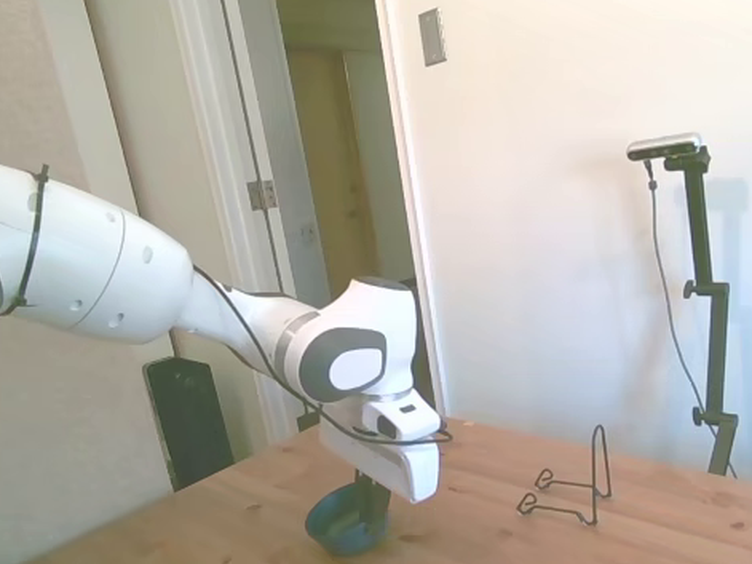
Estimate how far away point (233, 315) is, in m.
0.695
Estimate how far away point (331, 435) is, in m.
0.846
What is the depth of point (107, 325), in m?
0.491
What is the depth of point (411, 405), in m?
0.760
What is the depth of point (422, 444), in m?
0.739
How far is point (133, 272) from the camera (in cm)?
48.4
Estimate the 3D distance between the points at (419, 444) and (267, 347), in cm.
20.6
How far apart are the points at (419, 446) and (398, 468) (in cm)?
4.4
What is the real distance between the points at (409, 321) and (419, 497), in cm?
20.8
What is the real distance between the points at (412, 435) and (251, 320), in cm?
22.6
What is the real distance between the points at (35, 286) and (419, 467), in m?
0.427
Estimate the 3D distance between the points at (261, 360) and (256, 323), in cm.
4.3
